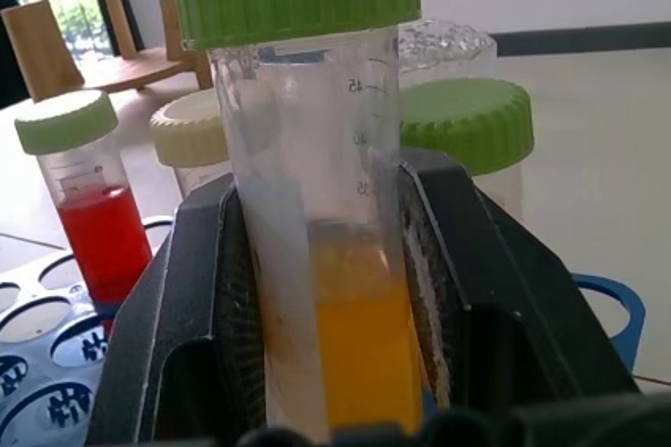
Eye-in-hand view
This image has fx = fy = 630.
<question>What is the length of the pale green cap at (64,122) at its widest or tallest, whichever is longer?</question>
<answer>3.4 centimetres</answer>
